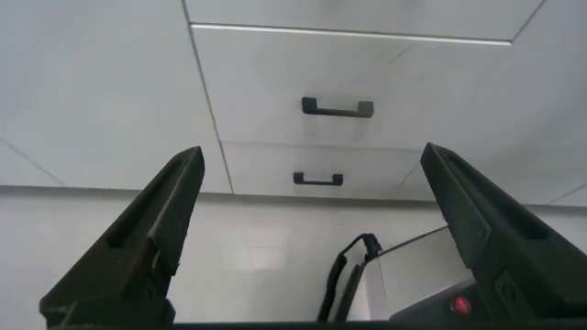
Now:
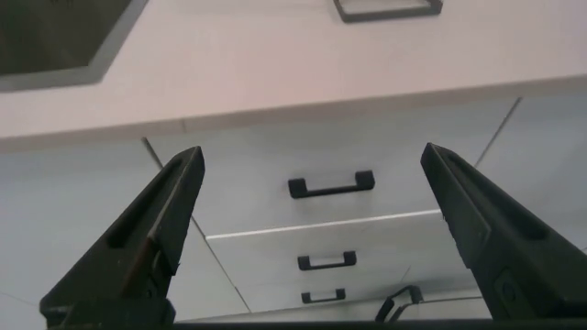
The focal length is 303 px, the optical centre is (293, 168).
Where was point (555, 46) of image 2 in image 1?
out of view
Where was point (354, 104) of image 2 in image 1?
out of view
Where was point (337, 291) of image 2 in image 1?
[335, 176]
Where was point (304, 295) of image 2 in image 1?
[296, 175]
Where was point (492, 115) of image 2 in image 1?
out of view
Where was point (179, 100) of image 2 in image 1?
out of view
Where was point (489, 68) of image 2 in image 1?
out of view
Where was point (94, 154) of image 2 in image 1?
out of view
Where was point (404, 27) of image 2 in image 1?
out of view
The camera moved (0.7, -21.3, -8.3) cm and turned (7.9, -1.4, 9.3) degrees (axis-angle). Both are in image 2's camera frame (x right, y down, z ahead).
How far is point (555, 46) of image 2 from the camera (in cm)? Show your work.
Match in image 1: out of view, so can't triangulate
Estimated depth ≈ 30.7 cm
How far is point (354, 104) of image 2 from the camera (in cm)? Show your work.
Match in image 1: out of view, so can't triangulate
Estimated depth ≈ 26.8 cm
